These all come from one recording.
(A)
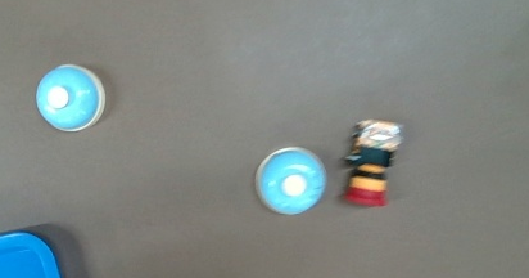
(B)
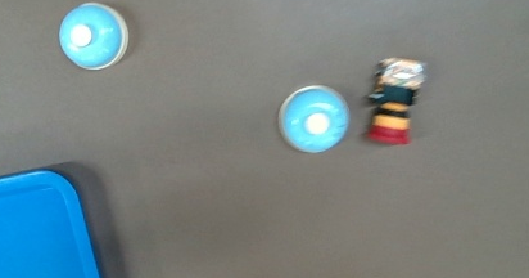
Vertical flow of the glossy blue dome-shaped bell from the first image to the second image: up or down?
Up
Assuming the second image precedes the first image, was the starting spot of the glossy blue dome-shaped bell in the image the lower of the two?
No
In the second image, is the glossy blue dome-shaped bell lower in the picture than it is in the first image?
No
